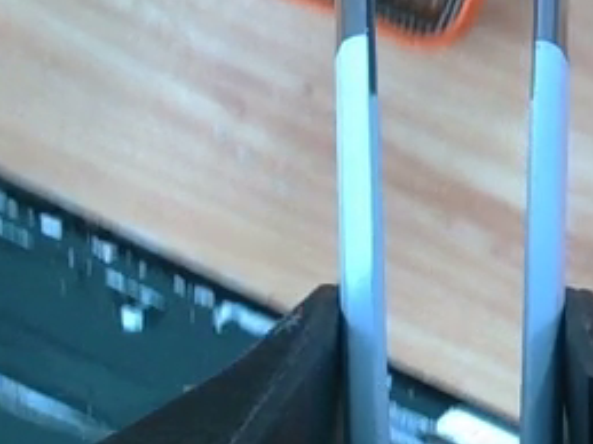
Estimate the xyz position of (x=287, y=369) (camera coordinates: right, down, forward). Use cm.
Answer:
(0.0, 1.6, 11.2)

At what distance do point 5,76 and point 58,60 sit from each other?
0.019 metres

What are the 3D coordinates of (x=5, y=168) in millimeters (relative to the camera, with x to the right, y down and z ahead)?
(-97, -19, 366)

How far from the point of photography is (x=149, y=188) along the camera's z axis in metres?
0.358

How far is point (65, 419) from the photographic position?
15.04 inches

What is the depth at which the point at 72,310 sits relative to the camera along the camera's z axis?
1.227 feet

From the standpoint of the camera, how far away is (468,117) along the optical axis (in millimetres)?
328

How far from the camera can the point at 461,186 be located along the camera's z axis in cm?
33.4

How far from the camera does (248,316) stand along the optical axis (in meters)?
0.361

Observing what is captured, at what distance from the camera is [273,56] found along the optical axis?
33.8cm

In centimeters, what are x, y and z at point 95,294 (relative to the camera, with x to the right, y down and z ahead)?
(-6.9, 2.5, 37.1)

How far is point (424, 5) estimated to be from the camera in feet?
1.021

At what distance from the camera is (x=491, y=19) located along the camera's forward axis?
0.320m
